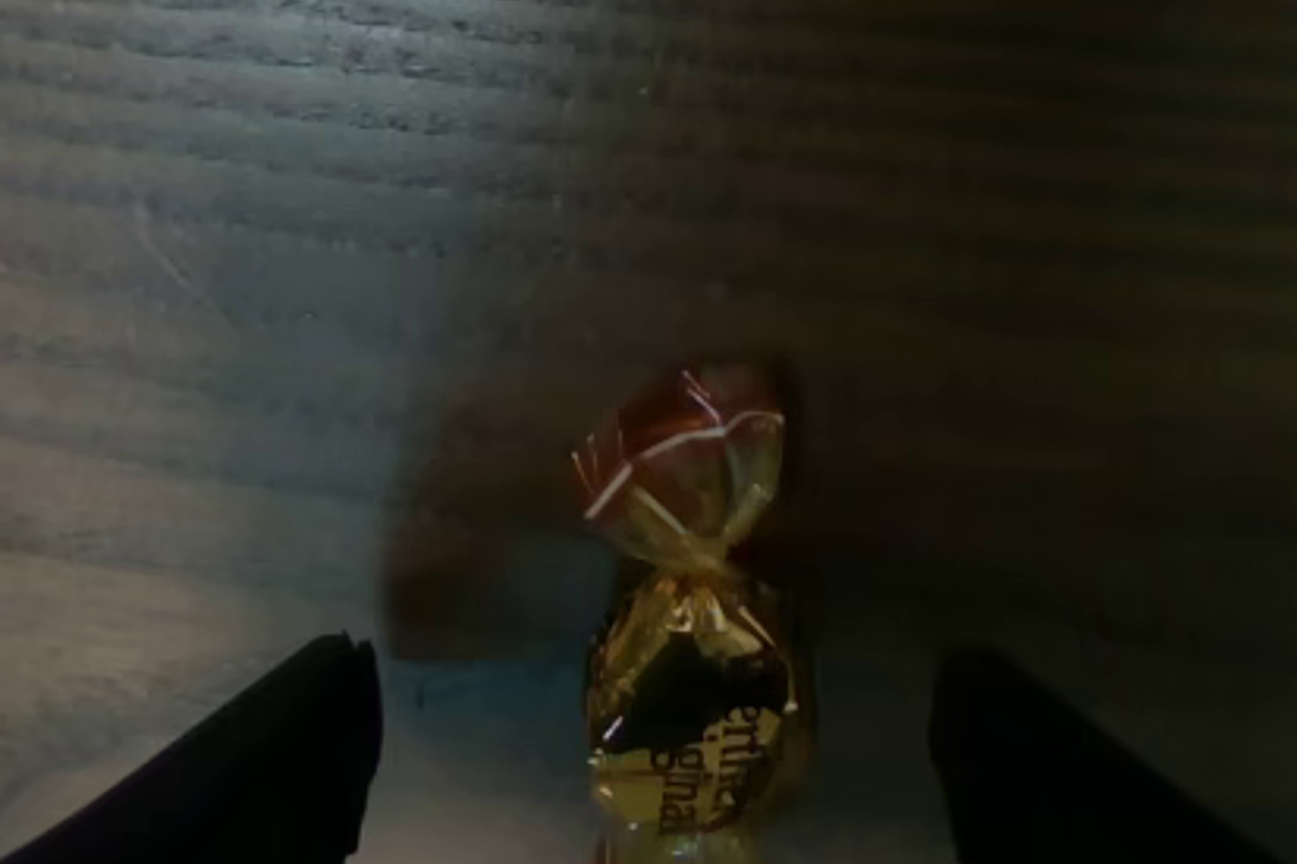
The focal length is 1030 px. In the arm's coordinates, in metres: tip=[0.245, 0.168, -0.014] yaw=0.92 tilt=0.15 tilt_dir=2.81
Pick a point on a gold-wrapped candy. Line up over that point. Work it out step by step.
Gold-wrapped candy: pixel (692, 620)
Spot straight below the gripper: (672, 646)
Offset right in the picture ≈ 0.002 m
Offset up in the picture ≈ 0.009 m
Picture right, in the arm's axes = (cos(yaw), sin(yaw)) = (cos(0.92), sin(0.92)) = (0.606, 0.796)
Picture up, in the arm's axes = (-sin(yaw), cos(yaw)) = (-0.796, 0.606)
Move = offset right · picture right + offset up · picture up = 0.002 · (0.606, 0.796) + 0.009 · (-0.796, 0.606) = (-0.006, 0.007) m
New position = tip + move = (0.245, 0.168) + (-0.006, 0.007) = (0.239, 0.175) m
Distance to move = √((-0.006)² + 0.007²) = 0.009 m
Lined up to begin with (within 0.02 m)? 0.009 < 0.02, so yes
